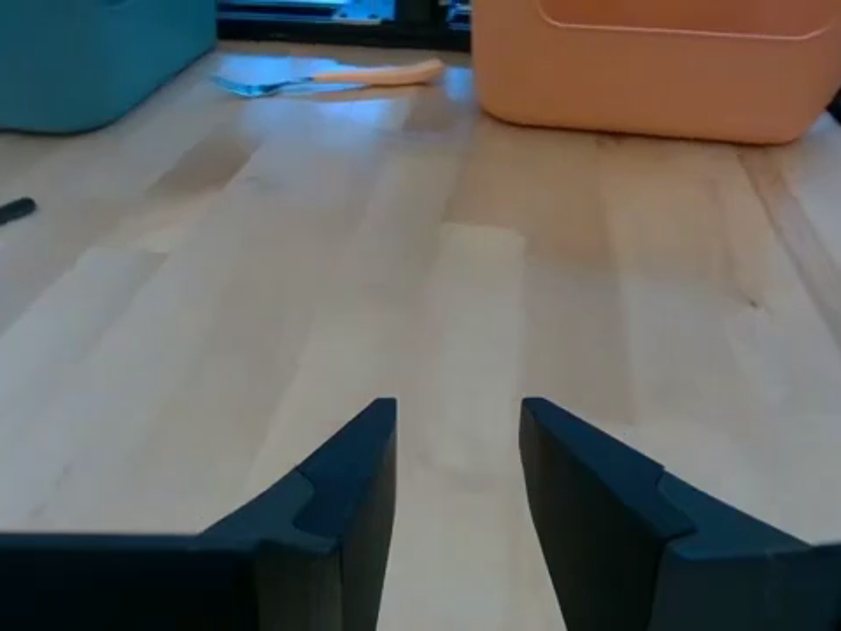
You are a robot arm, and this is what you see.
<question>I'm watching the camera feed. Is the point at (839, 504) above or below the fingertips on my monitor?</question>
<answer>The point at (839, 504) appears below the fingertips in the photo.</answer>
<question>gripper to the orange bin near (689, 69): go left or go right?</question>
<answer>Confirmed: right.</answer>
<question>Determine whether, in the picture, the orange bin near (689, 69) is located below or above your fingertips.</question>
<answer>The orange bin near (689, 69) appears above the fingertips in the picture.</answer>
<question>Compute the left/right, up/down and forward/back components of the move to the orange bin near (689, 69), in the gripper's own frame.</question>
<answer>You'd move 0.170 m right, 0.084 m up and 0.296 m forward.</answer>
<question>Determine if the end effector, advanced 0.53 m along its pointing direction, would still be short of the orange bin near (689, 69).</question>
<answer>no</answer>
